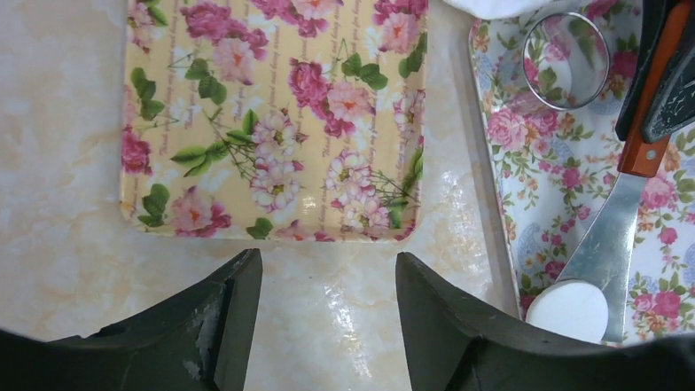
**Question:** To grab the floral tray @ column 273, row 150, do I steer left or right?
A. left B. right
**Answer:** A

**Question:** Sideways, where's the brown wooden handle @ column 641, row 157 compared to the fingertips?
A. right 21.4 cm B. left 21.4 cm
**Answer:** A

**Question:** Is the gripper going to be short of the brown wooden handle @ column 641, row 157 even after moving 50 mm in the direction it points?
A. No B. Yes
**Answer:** B

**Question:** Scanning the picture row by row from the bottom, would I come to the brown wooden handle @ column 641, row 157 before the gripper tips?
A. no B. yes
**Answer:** A

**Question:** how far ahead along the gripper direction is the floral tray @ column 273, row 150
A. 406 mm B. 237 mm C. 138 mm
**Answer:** C

